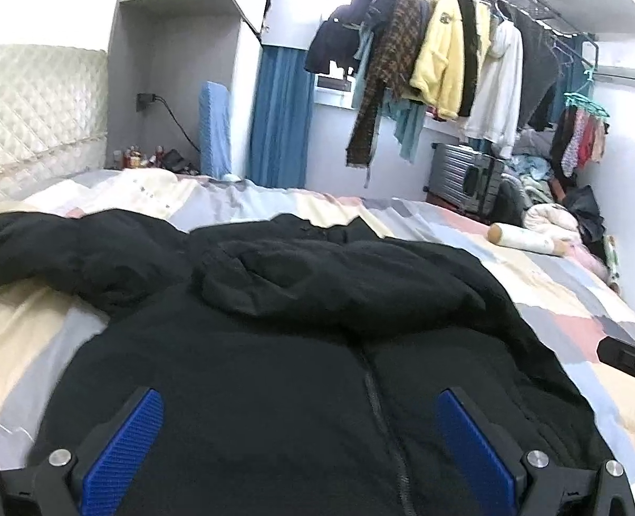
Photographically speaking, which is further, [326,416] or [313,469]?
[326,416]

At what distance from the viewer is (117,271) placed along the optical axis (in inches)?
12.87

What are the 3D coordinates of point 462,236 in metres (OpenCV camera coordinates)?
(0.424, -0.071, 0.883)

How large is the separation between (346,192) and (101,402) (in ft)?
7.636

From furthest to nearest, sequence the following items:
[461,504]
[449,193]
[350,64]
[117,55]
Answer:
[449,193]
[350,64]
[117,55]
[461,504]

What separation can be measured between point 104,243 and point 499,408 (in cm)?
48.3

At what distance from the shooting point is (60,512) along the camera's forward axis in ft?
0.113

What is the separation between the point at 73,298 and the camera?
0.330 metres

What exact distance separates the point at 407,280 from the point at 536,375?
215 mm

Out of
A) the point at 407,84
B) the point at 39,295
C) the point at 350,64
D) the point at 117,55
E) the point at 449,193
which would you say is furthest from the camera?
the point at 449,193

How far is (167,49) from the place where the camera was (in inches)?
45.77

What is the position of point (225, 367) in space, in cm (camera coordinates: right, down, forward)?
(-7.8, 9.3, 25.9)

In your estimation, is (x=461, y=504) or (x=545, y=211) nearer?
(x=461, y=504)

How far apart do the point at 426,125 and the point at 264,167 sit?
48.26 inches

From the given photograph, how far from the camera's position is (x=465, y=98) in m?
1.174

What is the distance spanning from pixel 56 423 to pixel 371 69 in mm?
1534

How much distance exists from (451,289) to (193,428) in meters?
0.303

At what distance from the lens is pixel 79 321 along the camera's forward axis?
30.3cm

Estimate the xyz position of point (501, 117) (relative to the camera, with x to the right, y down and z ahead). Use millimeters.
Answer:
(900, -707, 1296)

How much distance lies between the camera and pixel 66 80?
0.639 meters

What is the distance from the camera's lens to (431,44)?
1.118m

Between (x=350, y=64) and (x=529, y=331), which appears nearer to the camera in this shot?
(x=529, y=331)

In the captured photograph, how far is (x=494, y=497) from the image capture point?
0.057 metres
